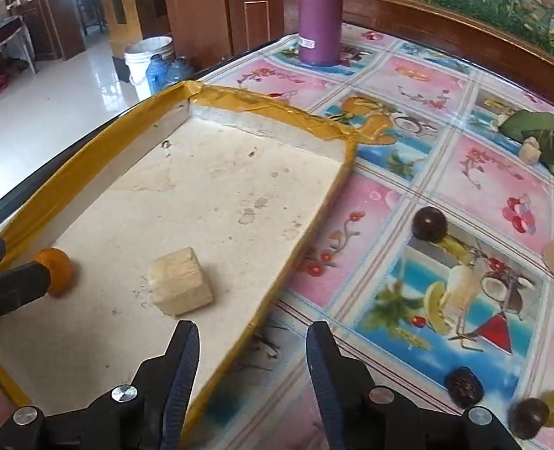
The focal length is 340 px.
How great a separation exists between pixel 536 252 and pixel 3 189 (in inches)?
84.39

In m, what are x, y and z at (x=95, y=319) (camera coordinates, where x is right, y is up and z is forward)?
(-0.118, -0.061, 0.194)

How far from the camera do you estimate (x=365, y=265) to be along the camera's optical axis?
0.743ft

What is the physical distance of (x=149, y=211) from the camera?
0.840ft

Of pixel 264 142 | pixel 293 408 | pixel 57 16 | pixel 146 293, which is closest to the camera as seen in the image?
pixel 293 408

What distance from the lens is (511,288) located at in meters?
0.21

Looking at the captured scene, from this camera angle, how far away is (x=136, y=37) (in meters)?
1.77

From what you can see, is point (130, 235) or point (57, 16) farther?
point (57, 16)

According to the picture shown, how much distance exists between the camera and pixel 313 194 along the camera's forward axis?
0.876ft

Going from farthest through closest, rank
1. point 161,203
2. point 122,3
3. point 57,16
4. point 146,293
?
point 57,16 → point 122,3 → point 161,203 → point 146,293

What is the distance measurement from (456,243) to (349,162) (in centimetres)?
10.4

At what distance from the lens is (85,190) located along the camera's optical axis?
25.0 centimetres

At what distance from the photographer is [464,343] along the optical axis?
186 millimetres

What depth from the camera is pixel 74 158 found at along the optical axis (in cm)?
23.2

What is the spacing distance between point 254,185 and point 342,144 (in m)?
0.08

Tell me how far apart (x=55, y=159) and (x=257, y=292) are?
0.901 ft

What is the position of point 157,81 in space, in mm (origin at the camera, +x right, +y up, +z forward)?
(-591, 736, 1539)

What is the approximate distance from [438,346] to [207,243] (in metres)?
0.17

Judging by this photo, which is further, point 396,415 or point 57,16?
point 57,16

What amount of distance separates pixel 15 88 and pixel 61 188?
3.56 m

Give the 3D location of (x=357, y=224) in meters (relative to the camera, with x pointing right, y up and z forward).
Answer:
(0.060, 0.001, 0.251)

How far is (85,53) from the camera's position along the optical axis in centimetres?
280.3

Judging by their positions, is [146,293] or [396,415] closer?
[396,415]
